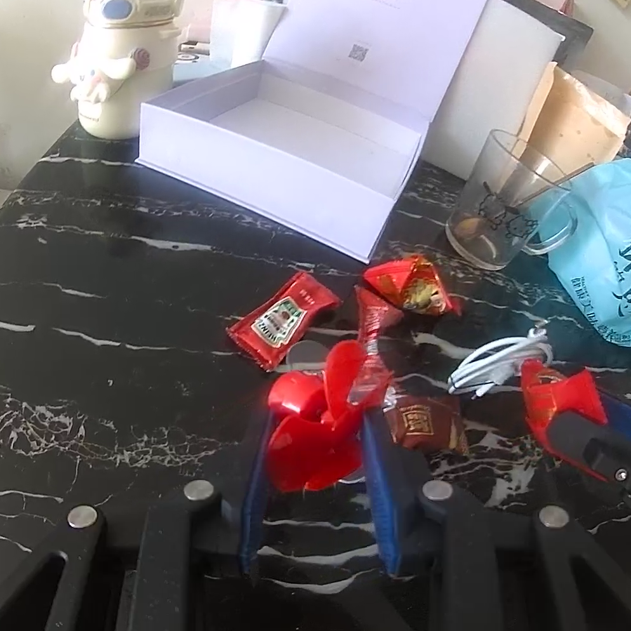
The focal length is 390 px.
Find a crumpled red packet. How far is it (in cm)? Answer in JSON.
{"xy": [410, 287], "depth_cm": 25.8}
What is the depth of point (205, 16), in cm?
47.5
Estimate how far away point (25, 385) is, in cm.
16.4
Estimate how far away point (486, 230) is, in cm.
30.6
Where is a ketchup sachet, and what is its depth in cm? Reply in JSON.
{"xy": [284, 322], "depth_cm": 23.0}
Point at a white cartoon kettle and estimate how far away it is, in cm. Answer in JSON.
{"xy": [122, 61], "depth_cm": 23.5}
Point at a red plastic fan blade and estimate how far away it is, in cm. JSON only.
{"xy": [315, 452], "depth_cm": 10.4}
